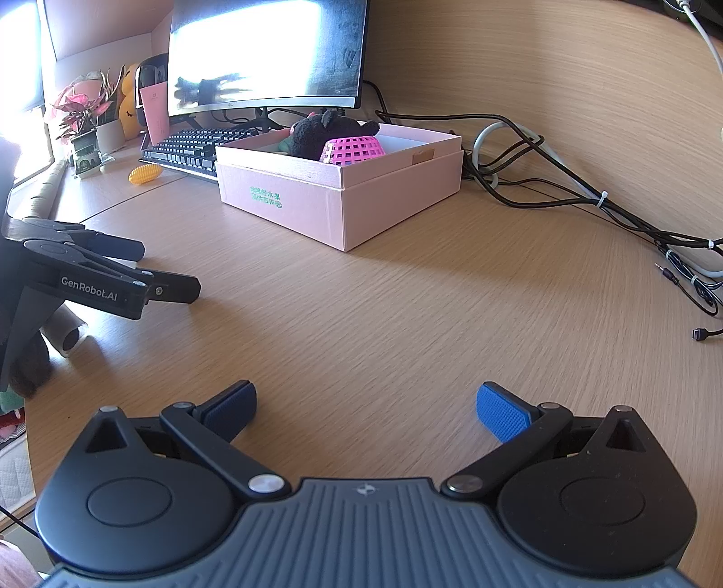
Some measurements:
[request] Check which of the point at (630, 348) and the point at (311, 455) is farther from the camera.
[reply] point at (630, 348)
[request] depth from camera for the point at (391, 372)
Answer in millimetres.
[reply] 175
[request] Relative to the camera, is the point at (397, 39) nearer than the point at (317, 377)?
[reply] Nope
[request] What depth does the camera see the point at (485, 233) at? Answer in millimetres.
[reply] 295
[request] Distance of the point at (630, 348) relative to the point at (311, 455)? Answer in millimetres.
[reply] 216
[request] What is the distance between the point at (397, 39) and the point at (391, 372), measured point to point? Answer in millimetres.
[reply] 519
